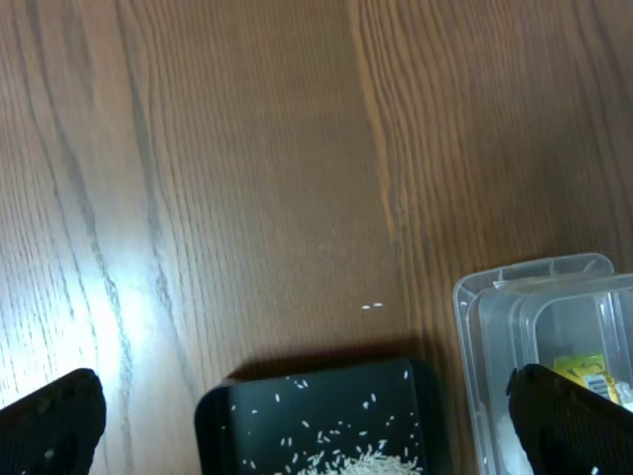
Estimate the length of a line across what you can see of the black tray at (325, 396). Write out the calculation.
True size ≈ 20.8 cm
Edge pixels: (195, 416), (442, 416)
Size in pixels = 442 - 195 = 247 px
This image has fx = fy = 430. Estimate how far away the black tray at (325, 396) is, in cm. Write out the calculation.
Distance = focal length * true size / size in pixels = 430 * 20.8 / 247 = 36.2 cm
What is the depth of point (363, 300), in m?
0.37
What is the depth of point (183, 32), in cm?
36.0
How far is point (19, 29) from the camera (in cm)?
35.5
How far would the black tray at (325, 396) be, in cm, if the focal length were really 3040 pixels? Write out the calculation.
Distance = focal length * true size / size in pixels = 3040 * 20.8 / 247 = 256.0 cm
